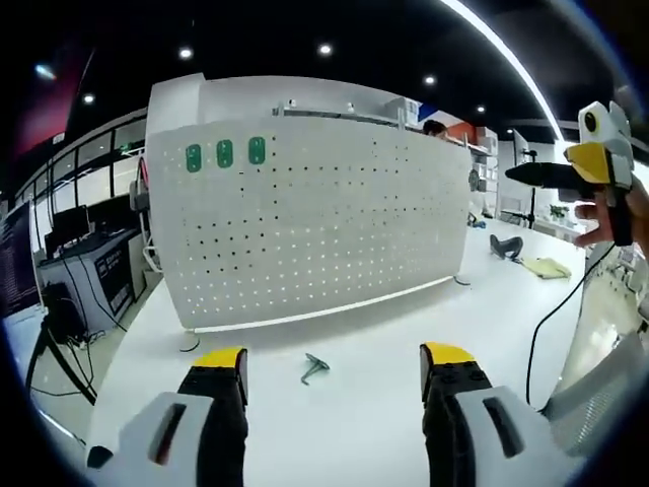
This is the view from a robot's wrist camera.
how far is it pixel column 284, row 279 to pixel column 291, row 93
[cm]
285.9 cm
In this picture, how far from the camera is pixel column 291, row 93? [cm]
226.9 cm
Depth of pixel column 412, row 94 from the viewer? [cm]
281.3 cm
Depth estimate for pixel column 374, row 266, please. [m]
0.435 m
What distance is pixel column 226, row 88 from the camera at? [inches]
76.5 in
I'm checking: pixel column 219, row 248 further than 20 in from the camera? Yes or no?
No
